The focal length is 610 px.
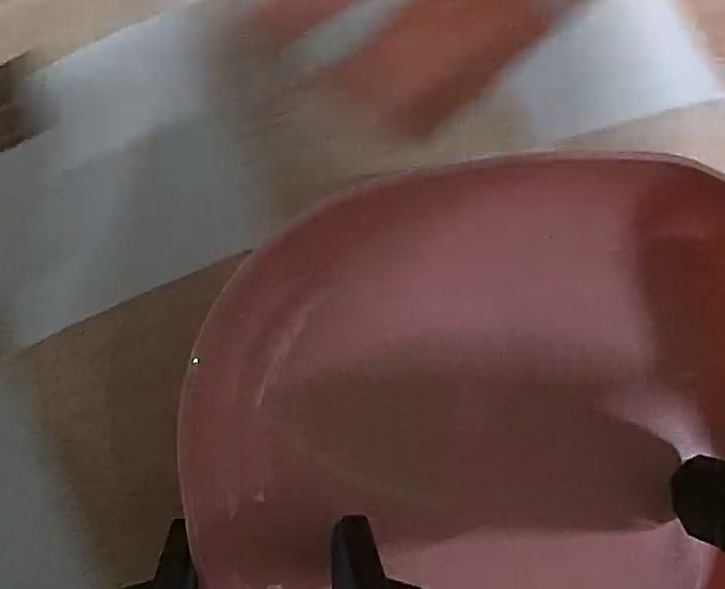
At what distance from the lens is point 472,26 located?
4.75 inches

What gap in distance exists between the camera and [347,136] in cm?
11.6

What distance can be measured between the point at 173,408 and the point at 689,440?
5.12 inches

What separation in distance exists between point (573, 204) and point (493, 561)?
8.4 centimetres

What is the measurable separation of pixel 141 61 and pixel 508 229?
0.274ft

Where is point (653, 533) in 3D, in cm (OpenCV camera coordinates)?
(8.1, 6.0, 14.3)

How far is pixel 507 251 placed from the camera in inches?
5.12

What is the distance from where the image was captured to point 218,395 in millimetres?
112

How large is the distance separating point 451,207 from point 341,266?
0.026 meters

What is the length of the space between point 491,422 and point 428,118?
0.221 feet

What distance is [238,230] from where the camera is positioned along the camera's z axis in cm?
11.2

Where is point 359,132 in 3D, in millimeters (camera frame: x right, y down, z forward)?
(0, -31, 116)

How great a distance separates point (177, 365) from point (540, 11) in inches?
4.26

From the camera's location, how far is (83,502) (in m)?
0.104

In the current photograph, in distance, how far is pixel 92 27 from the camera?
0.112 metres

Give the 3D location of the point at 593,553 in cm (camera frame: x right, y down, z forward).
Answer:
(6.2, 6.4, 14.0)

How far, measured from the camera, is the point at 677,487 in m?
0.140

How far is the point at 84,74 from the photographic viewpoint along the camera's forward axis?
0.111 meters
